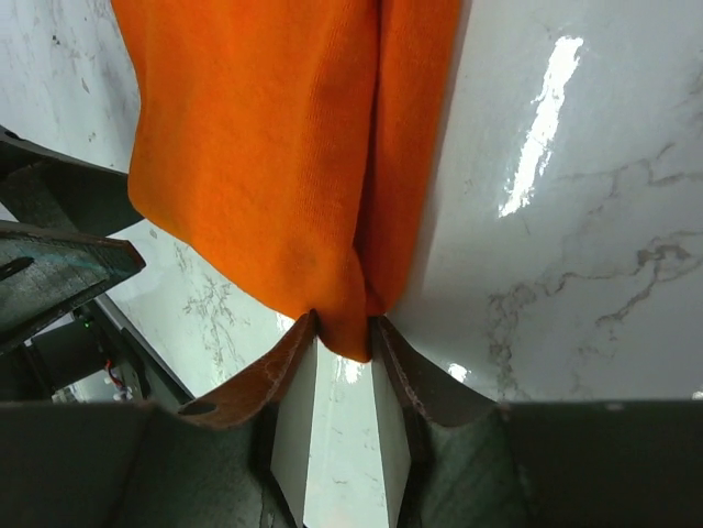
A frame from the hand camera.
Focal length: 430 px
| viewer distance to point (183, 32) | 14.7cm |
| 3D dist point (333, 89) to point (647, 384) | 9.9cm |
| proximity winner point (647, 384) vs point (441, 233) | point (647, 384) |
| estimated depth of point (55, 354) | 43.0cm |
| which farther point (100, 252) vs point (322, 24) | point (100, 252) |
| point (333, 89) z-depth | 10.2cm |
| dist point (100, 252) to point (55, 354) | 35.2cm |
